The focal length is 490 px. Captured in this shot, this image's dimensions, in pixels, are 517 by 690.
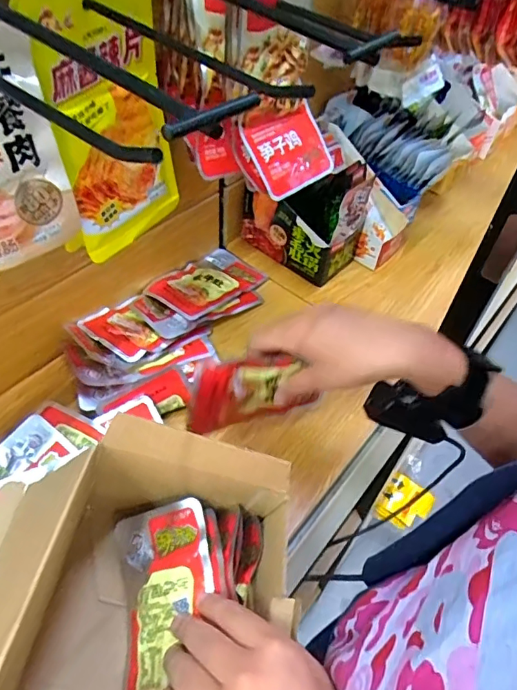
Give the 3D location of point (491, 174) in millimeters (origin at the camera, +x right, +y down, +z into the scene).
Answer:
(420, -307, 862)

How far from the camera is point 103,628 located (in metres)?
0.377

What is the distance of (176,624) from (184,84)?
1.335 feet

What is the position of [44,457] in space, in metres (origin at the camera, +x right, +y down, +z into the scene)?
(-0.189, 0.100, 0.452)

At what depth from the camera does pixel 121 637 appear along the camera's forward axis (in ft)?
1.231

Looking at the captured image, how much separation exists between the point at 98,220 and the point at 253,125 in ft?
0.486

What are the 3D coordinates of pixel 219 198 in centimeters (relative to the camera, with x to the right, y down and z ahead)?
(-5.0, -18.7, 62.5)

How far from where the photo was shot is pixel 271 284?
643 mm

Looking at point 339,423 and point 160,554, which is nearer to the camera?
point 160,554

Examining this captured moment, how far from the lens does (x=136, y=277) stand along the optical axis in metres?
0.619

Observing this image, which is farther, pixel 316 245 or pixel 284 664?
pixel 316 245

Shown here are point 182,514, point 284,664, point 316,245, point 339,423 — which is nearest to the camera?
point 284,664

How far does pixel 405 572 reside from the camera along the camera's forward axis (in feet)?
1.135

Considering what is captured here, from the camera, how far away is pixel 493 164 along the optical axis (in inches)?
34.41

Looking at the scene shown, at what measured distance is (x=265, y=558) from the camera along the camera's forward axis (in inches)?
13.64

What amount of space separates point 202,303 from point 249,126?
239mm

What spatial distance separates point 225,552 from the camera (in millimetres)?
348

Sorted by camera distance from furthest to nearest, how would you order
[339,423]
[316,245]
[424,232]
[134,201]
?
[424,232] → [316,245] → [339,423] → [134,201]

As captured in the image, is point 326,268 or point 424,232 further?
point 424,232

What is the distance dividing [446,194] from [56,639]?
777 mm

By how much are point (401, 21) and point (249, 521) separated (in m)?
0.538

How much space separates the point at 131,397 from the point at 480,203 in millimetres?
658

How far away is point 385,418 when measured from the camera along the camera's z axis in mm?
406
